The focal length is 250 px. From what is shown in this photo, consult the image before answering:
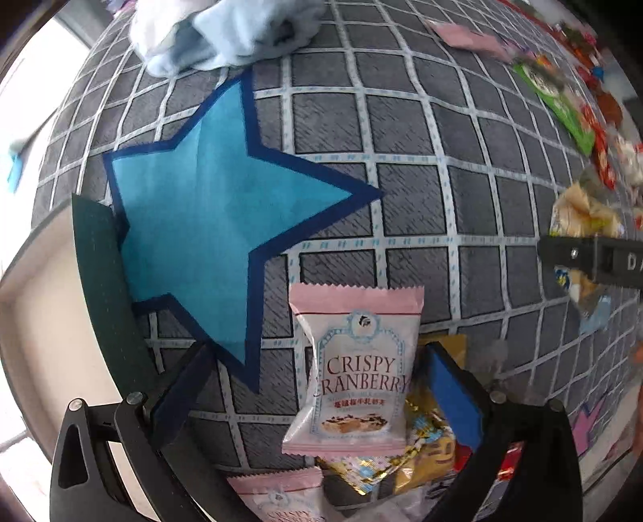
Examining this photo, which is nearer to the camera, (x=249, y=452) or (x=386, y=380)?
(x=386, y=380)

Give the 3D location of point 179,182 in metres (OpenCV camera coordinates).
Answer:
(-0.073, -0.048, 0.111)

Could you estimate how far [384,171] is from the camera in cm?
11.3

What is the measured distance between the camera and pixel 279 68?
0.11 meters

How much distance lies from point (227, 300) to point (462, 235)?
0.12m

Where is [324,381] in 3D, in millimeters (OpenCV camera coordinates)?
(3, 44, 92)

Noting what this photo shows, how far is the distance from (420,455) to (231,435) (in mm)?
107

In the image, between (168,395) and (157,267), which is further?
(157,267)

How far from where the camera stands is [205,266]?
4.41 inches

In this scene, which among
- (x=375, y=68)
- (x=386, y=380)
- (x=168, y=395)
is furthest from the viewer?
(x=375, y=68)

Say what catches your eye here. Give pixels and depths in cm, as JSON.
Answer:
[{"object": "pink Crispy Cranberry packet", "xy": [354, 378], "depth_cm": 9.3}, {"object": "blue star", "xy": [217, 212], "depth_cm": 11.2}]

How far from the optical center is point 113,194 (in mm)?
111

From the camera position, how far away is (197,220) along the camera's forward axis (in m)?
0.11

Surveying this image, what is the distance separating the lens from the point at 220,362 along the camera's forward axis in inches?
4.43

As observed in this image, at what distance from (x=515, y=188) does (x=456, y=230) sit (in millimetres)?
65

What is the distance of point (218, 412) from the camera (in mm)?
113

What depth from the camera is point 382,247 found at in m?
0.11

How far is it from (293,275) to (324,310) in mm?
24
